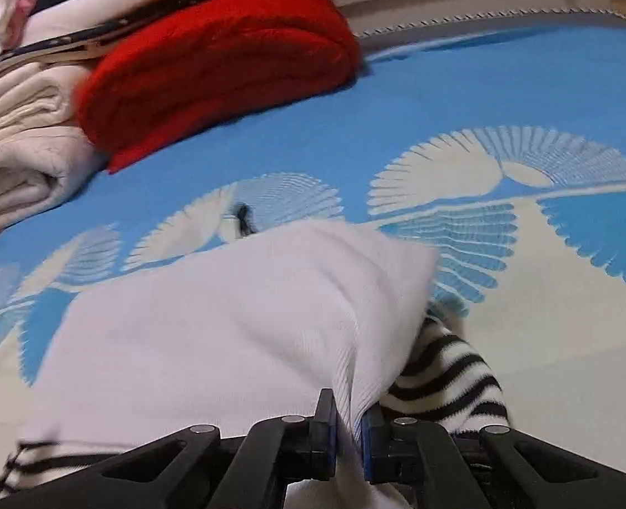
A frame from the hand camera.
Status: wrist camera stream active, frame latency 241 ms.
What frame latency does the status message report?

241 ms

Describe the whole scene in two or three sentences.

Two black gripper jaws at the bottom of the view are holding a bunched part of a white garment that has black and white stripes. The garment lies on a blue and cream cloth printed with fan-like shapes. At the upper left are a folded red fabric item and a stack of mostly white folded textiles.

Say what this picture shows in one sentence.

A black gripper pinches a white knit garment with black-striped parts on a blue and cream patterned cloth, with folded textiles behind it.

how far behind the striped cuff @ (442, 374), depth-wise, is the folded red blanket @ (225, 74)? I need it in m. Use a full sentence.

The camera's distance to the folded red blanket @ (225, 74) is greater than its distance to the striped cuff @ (442, 374) by 0.531 m.

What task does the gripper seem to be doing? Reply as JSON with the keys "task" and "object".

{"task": "folding or picking up a garment", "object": "white knit clothing with black stripes"}

